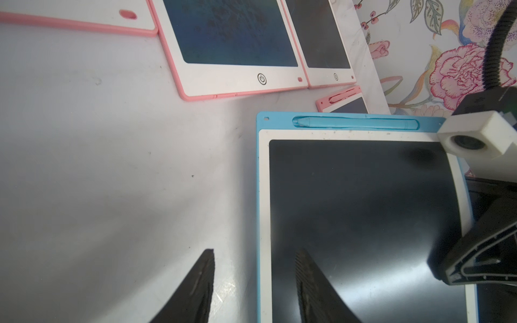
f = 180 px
[request] Along the gripper's pointing direction, would the pink-edged tablet seen at (x=229, y=43) lie beyond a 30 centimeters advance? Return a boolean.
[reply] False
[request] Along the gripper's pointing direction, would the writing tablet seen at (x=363, y=197) lie beyond a 4 centimeters advance? Return a boolean.
[reply] True
[request] Tell me how to nudge the arm so it's aiming right at the pink-edged tablet seen at (x=229, y=43).
[reply] Left by 2.8 centimeters, up by 10.2 centimeters
[request] Please check if the fingers are aligned to the writing tablet seen at (x=363, y=197) within 4 centimeters. Return a boolean.
[reply] False
